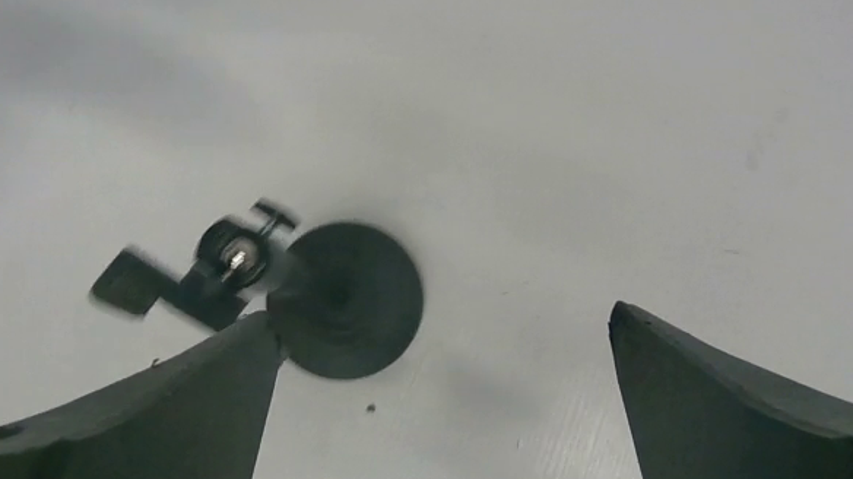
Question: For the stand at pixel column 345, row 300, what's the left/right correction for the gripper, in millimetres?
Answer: Left by 70mm

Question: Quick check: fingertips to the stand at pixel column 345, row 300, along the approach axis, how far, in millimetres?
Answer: Approx. 142mm

